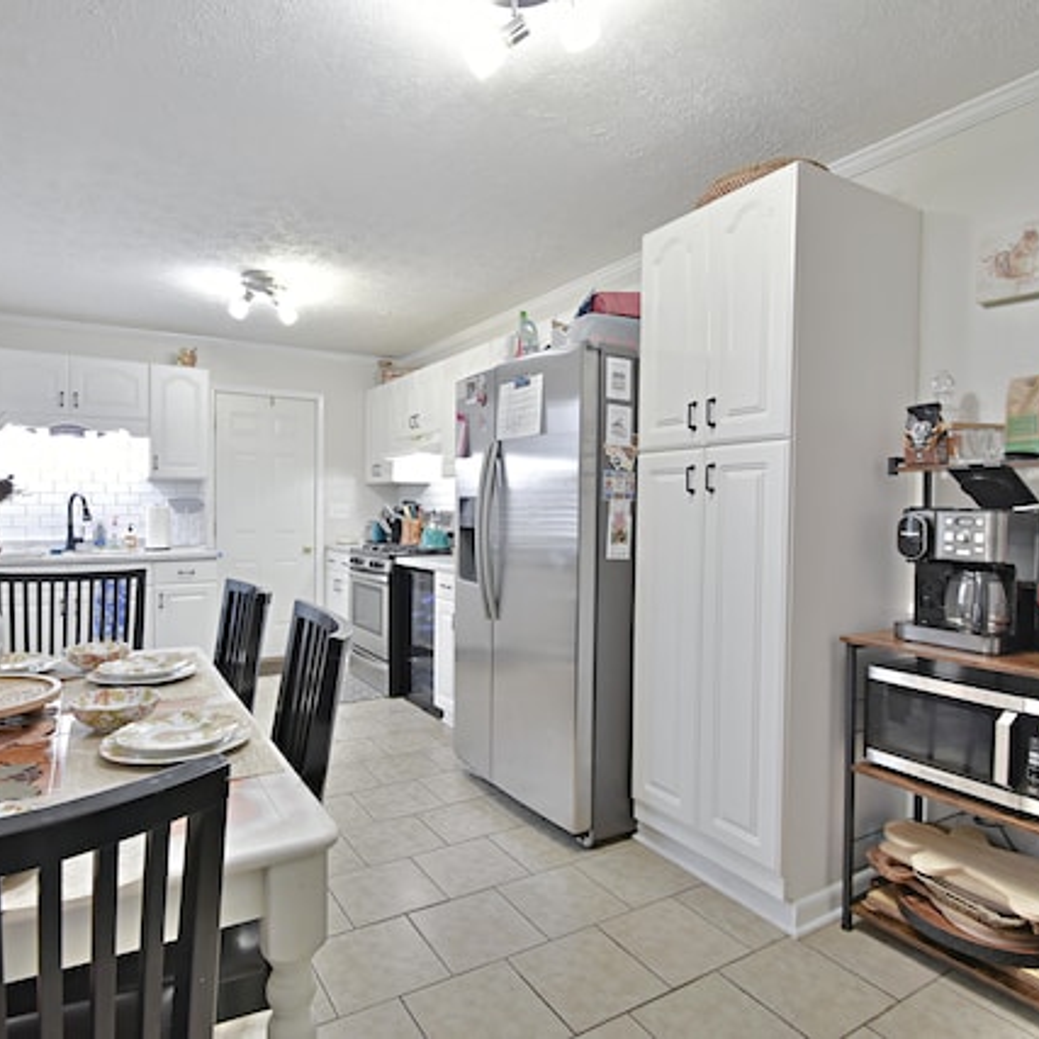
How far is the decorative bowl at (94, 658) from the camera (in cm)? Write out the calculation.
Opposite edges: (71, 665), (127, 643)
Real span ≈ 17.3 cm
Span in pixels = sqrt((127 - 71)^2 + (665 - 643)^2) = 60 px
Focal length ≈ 720 px
Depth = focal length * real span / span in pixels = 720 * 17.3 / 60 = 207.6 cm
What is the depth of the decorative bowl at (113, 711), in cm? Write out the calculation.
Opposite edges: (78, 722), (151, 690)
Real span ≈ 16.5 cm
Span in pixels = sqrt((151 - 78)^2 + (722 - 690)^2) = 80 px
Depth = focal length * real span / span in pixels = 720 * 16.5 / 80 = 148.5 cm
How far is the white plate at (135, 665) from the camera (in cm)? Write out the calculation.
Opposite edges: (90, 672), (196, 671)
Real span ≈ 29.0 cm
Span in pixels = sqrt((196 - 90)^2 + (672 - 671)^2) = 106 px
Depth = focal length * real span / span in pixels = 720 * 29.0 / 106 = 197.0 cm
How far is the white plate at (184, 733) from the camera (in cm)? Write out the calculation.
Opposite edges: (101, 739), (249, 729)
Real span ≈ 28.4 cm
Span in pixels = sqrt((249 - 101)^2 + (739 - 729)^2) = 148 px
Depth = focal length * real span / span in pixels = 720 * 28.4 / 148 = 138.2 cm
